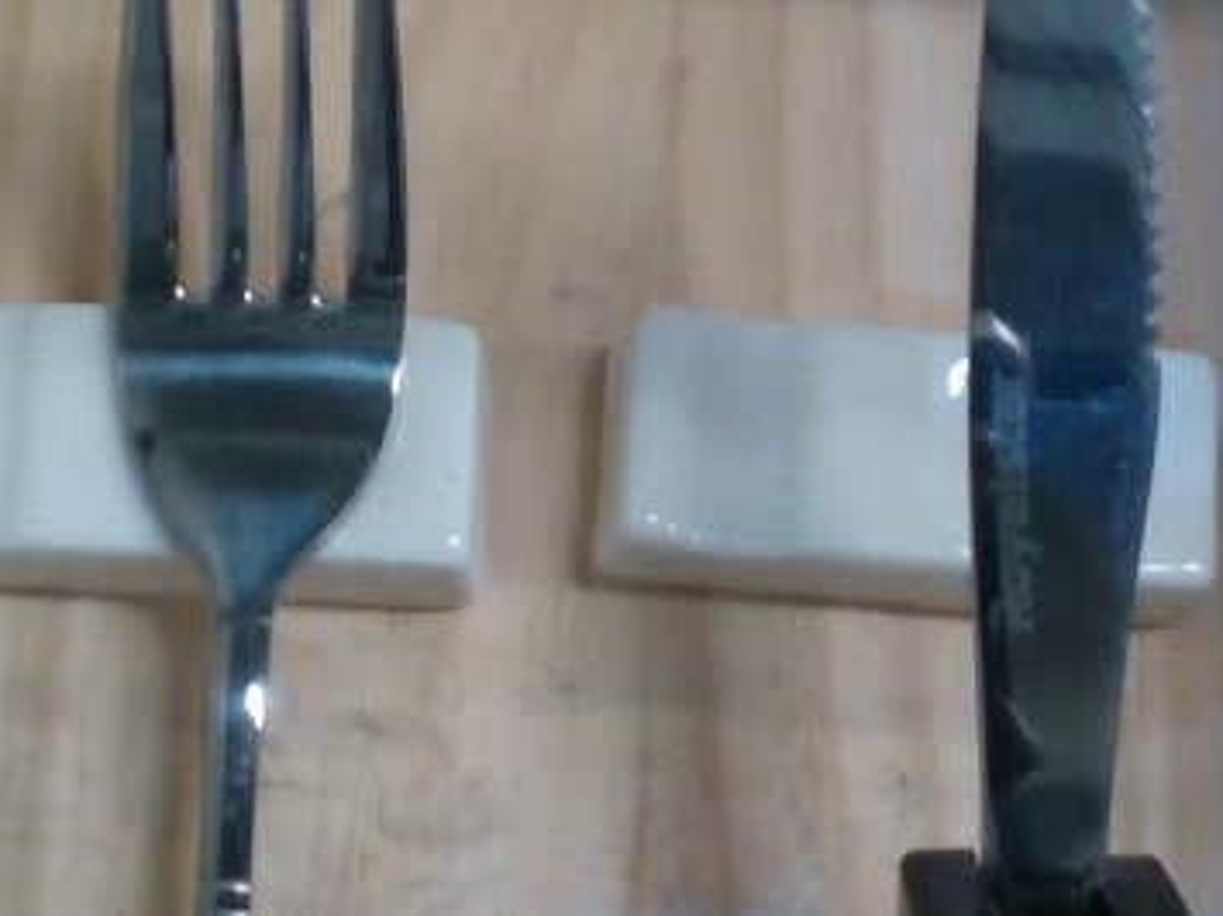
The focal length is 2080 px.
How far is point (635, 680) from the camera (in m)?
0.262
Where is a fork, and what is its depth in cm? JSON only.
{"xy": [256, 394], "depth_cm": 24.2}
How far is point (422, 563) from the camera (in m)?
0.248
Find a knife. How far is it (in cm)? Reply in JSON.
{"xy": [1059, 738], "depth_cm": 17.2}
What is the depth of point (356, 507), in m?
0.246
